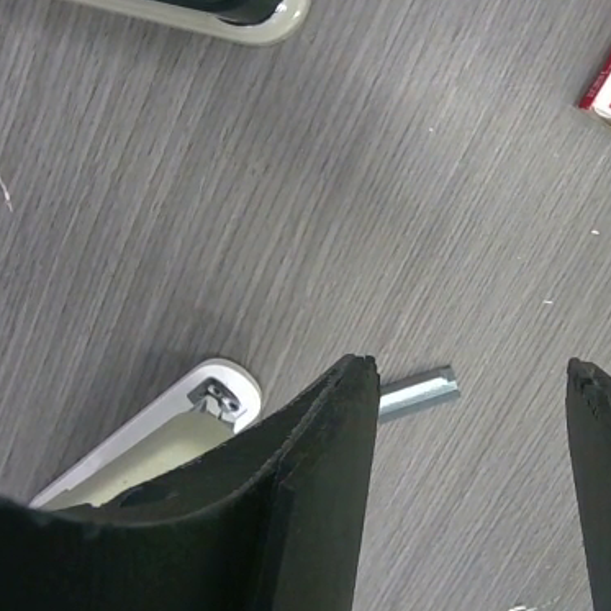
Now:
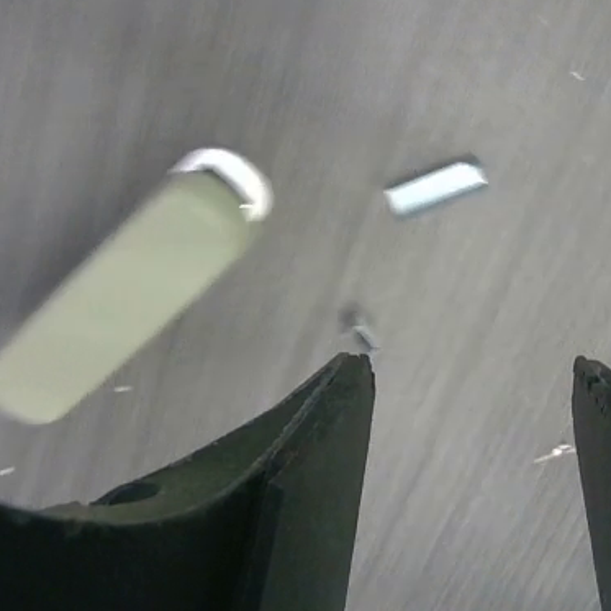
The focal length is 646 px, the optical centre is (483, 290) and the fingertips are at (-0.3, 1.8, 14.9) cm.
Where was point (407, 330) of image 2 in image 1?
[382, 506]
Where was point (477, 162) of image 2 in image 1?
[451, 374]
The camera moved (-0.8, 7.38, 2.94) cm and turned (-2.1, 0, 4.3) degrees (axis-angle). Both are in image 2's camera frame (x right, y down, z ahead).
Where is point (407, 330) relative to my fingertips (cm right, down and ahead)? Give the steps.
Match in image 1: (382, 506)
Lens distortion: small
Without the rotation = (382, 506) rotated by (2.1, 0, -4.3) degrees = (399, 487)
Parallax in y = 487 - 330 = 157 px
Pixels from centre = 487 - 290 = 197 px
Depth = (focal length * move down - pixels from centre * move ahead) / parallax = (646 * 7.38 - 197 * 2.94) / 157 = (4767.48 - 579.18) / 157 = 4188.3 / 157 = 26.7 cm
Right of the camera = (x - centre x) * depth / focal length = (407 - 483) * 26.7 / 646 = -3.1 cm
Down from the camera = (y - centre y) * depth / focal length = (330 - 290) * 26.7 / 646 = 1.7 cm
Offset = (right, down, depth) - fingertips = (-3.1, 1.7, 26.7) - (-0.3, 1.8, 14.9) = (-2.8, -0.1, 11.8) cm
Between the fingers? no
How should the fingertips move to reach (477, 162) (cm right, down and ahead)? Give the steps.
Match in image 1: (451, 374)
Lens distortion: small
Without the rotation = (451, 374) rotated by (2.1, 0, -4.3) degrees = (457, 352)
Parallax in y = 352 - 162 = 190 px
Pixels from centre = 352 - 290 = 62 px
Depth = (focal length * move down - pixels from centre * move ahead) / parallax = (646 * 7.38 - 62 * 2.94) / 190 = (4767.48 - 182.28) / 190 = 4585.2 / 190 = 24.1 cm
Right of the camera = (x - centre x) * depth / focal length = (477 - 483) * 24.1 / 646 = -0.2 cm
Down from the camera = (y - centre y) * depth / focal length = (162 - 290) * 24.1 / 646 = -4.8 cm
Offset = (right, down, depth) - fingertips = (-0.2, -4.8, 24.1) - (-0.3, 1.8, 14.9) = (0.1, -6.6, 9.2) cm
Between the fingers? no
